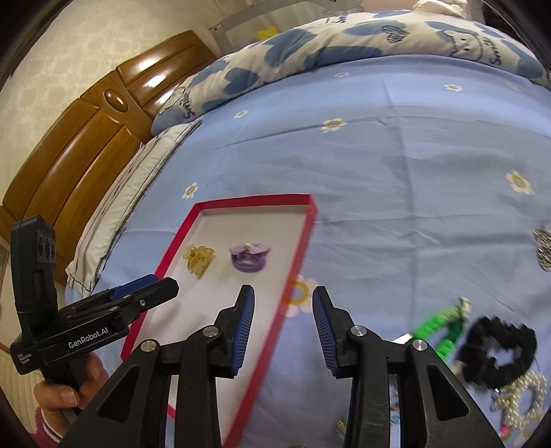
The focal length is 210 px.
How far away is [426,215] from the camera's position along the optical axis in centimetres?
18.7

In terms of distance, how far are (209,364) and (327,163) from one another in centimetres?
29.1

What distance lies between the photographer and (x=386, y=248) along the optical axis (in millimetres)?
191

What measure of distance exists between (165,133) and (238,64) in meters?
0.39

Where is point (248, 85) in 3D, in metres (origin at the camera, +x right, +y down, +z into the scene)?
(-0.121, -0.577, 0.653)

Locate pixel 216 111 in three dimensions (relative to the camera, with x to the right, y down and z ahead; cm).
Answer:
(-25.5, -50.3, 71.5)

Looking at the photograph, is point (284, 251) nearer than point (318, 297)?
No

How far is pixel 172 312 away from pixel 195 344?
0.23 m

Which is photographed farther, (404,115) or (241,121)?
(241,121)

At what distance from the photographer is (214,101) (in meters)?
0.70

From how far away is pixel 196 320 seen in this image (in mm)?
234

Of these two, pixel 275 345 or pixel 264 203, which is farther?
pixel 264 203

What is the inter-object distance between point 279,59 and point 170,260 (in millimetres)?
742

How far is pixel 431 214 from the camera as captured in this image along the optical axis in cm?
18.4

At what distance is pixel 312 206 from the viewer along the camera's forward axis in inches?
9.24

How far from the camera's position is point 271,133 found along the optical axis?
1.345 ft

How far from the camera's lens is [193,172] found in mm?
471

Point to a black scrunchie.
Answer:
(499, 348)
